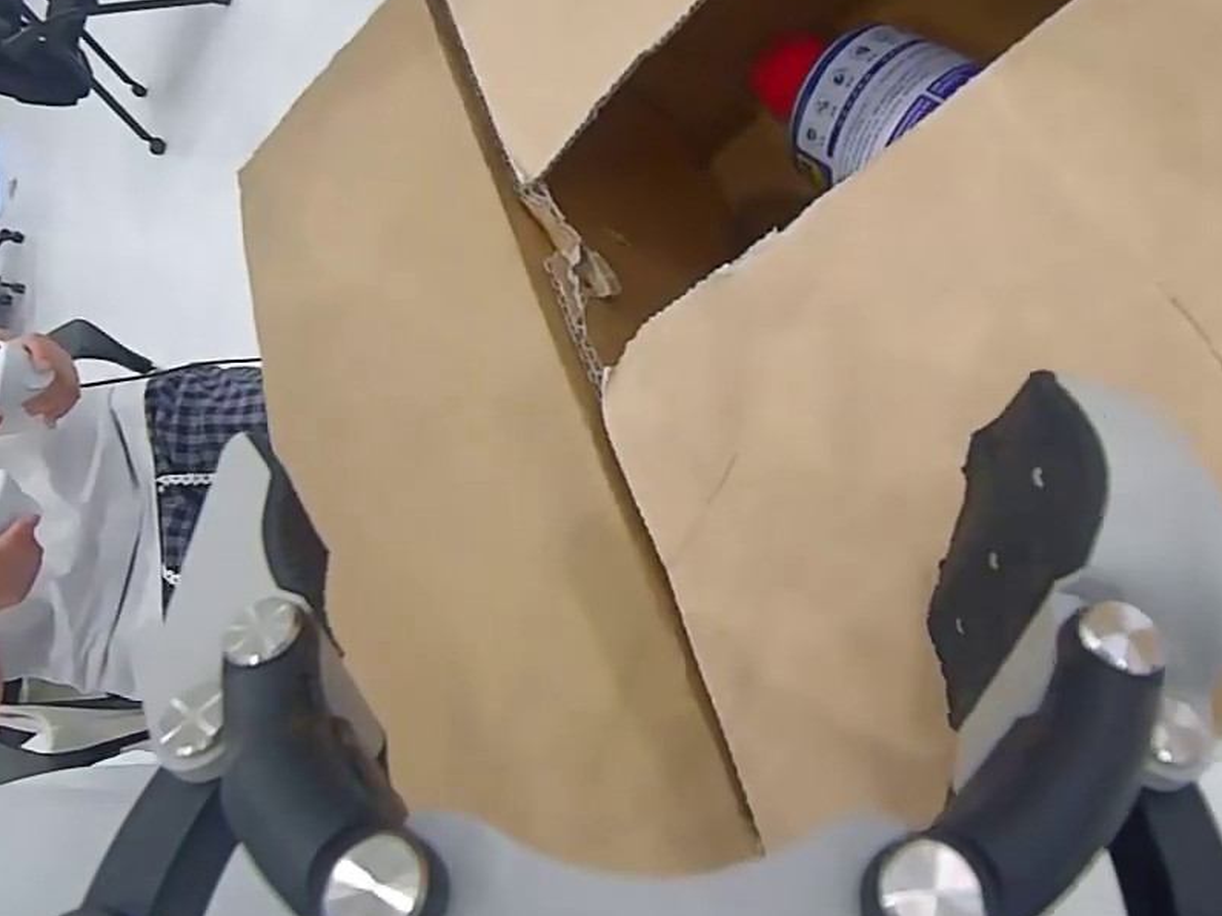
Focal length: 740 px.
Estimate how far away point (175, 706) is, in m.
0.078
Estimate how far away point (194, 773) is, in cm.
7.4
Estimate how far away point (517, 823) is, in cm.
18.0
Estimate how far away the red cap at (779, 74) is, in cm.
28.3
